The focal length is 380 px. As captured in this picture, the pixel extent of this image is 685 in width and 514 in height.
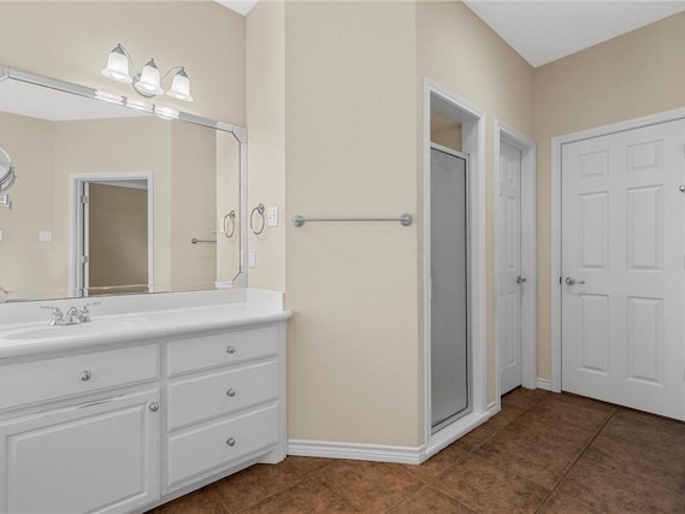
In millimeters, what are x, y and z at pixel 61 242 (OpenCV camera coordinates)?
(-1391, -71, 1807)

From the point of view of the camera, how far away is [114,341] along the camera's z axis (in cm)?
144

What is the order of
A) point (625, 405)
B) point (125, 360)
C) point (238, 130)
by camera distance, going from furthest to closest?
point (625, 405), point (238, 130), point (125, 360)

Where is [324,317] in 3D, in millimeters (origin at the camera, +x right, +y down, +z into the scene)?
(-104, 337, 2105)

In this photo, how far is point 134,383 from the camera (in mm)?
1512

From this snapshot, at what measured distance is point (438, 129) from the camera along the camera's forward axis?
2.84 m

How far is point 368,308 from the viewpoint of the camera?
6.83 feet

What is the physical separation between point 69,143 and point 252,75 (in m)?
1.16

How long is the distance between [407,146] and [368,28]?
0.69m

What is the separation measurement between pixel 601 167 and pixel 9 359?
370cm

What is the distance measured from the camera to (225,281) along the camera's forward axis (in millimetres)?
2379

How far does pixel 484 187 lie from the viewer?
2610 mm

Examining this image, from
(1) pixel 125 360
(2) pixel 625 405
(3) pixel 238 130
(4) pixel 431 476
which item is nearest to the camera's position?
(1) pixel 125 360

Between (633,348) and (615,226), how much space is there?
893mm

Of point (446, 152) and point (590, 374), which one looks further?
point (590, 374)

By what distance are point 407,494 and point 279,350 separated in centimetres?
91

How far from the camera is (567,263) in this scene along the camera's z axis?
3.16m

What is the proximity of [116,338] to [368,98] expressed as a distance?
1.71 m

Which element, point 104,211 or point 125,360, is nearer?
point 125,360

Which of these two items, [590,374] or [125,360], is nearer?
[125,360]

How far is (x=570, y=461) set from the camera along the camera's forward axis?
2.11 metres

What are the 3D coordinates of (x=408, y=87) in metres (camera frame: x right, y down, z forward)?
(0.36, -0.92, 2.06)

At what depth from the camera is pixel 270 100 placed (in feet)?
7.39
